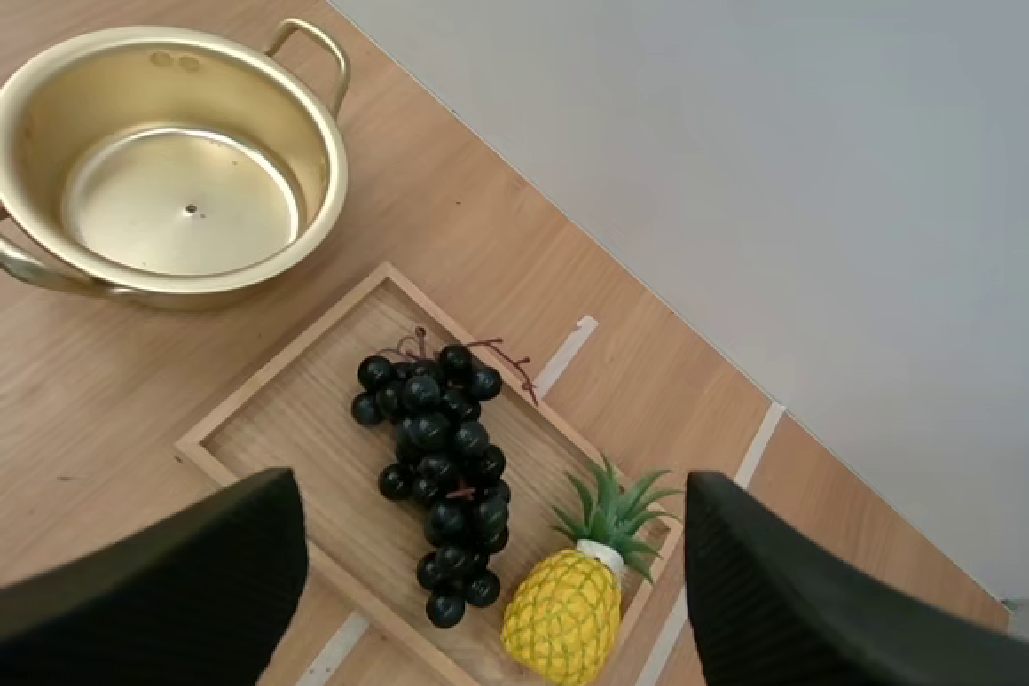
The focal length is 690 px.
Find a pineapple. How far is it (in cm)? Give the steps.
Pixel: (561, 615)
Opposite edges: (539, 675), (628, 487)
Size in pixels = sqrt((628 - 539)**2 + (675 - 487)**2) = 208 px
Physical size ~ 11.1 cm
Depth = focal length * physical size / size in pixels = 690 * 11.1 / 208 = 36.8 cm
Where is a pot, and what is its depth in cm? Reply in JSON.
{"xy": [174, 167], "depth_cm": 41.5}
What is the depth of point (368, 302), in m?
0.436
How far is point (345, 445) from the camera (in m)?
0.396
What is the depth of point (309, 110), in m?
0.400
